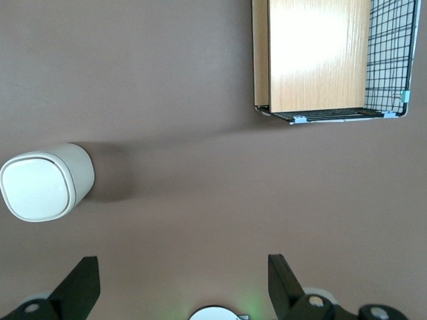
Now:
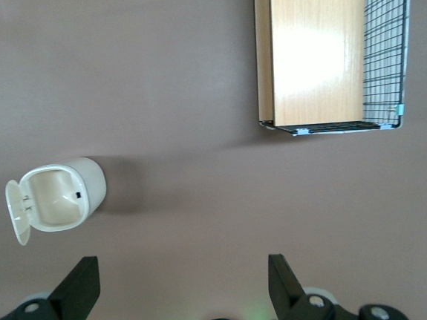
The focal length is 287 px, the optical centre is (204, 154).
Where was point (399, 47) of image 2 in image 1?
[408, 27]
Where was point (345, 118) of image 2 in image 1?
[346, 104]
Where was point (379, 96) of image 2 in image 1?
[383, 81]
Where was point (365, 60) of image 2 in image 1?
[370, 41]
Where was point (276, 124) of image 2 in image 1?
[272, 110]
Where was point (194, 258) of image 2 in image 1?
[186, 246]
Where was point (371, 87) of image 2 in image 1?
[375, 71]
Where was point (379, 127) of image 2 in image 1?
[382, 115]
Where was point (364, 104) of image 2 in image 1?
[366, 89]
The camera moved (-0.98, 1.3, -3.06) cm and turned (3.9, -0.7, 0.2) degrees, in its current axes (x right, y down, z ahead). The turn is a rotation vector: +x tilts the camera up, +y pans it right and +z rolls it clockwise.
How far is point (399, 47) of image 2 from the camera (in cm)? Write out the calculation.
Match in image 1: (408, 27)
Lens distortion: small
Corrected for the turn = (408, 27) rotated by (-3.9, 0.7, -0.2) degrees = (407, 48)
Disparity in x = 407 - 399 = 8 px, too small to triangulate
Estimated depth ≈ 41.9 cm
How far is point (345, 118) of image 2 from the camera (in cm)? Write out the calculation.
Match in image 1: (346, 104)
Lens distortion: small
Corrected for the turn = (346, 104) rotated by (-3.9, 0.7, -0.2) degrees = (349, 123)
Disparity in y = 123 - 118 = 5 px, too small to triangulate
Estimated depth ≈ 51.9 cm
